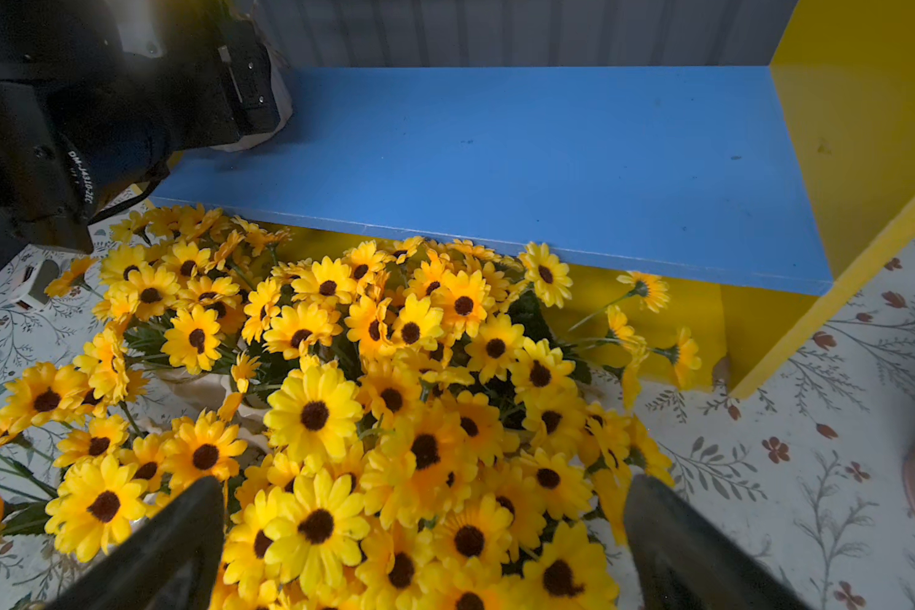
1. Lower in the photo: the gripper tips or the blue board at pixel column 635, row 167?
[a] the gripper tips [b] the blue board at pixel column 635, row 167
a
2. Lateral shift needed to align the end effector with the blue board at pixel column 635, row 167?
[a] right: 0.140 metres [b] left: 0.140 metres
a
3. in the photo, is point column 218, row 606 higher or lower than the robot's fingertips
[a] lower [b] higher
a
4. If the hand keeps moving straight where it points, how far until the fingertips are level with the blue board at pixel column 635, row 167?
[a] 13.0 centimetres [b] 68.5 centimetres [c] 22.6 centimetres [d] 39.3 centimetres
c
